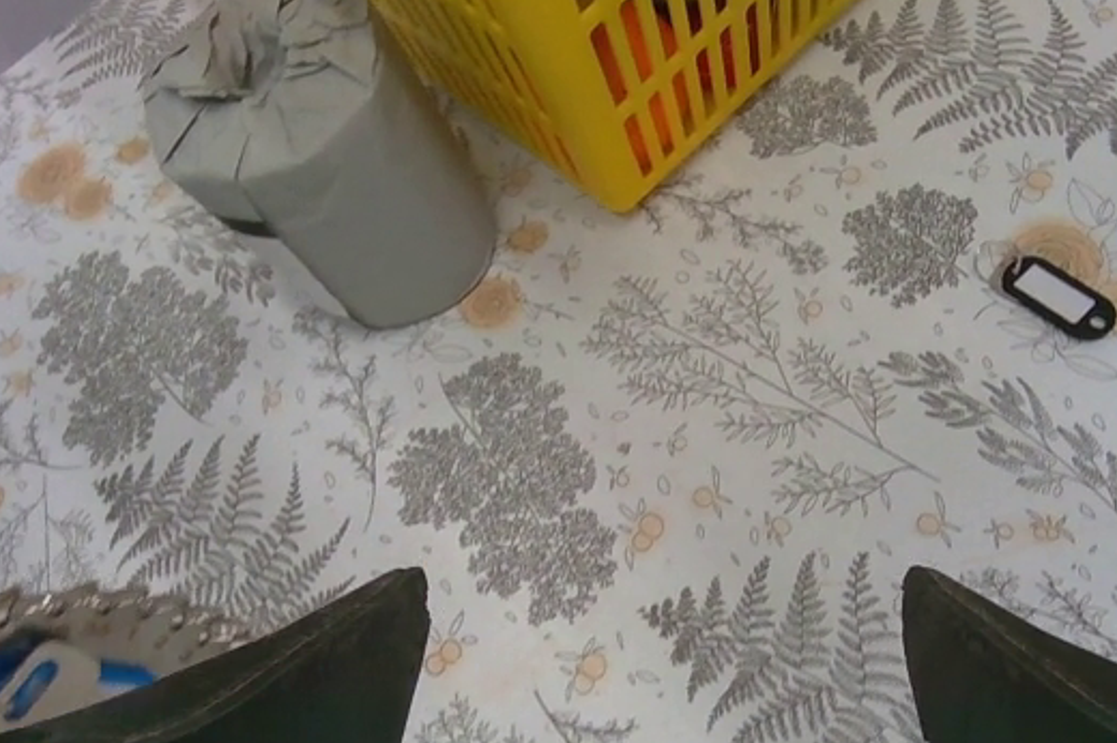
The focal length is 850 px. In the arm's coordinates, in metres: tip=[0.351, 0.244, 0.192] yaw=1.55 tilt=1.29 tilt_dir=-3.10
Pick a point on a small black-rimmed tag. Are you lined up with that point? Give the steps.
Small black-rimmed tag: at (1062, 299)
Where the gripper would land if lowered straight down: (762, 723)
Offset right in the image ≈ 0.129 m
Offset up in the image ≈ 0.163 m
Image right, in the arm's axes = (cos(yaw), sin(yaw)) = (cos(1.55), sin(1.55)) = (0.021, 1.000)
Image up, in the arm's axes = (-sin(yaw), cos(yaw)) = (-1.000, 0.021)
Move = offset right × image right + offset up × image up = 0.129 × (0.021, 1.000) + 0.163 × (-1.000, 0.021) = (-0.160, 0.132) m
Goal = tip + move = (0.351, 0.244) + (-0.160, 0.132) = (0.191, 0.376) m
Distance to move = √((-0.160)² + 0.132²) = 0.207 m
Lined up (within 0.02 m)? 0.207 ≥ 0.02, so no
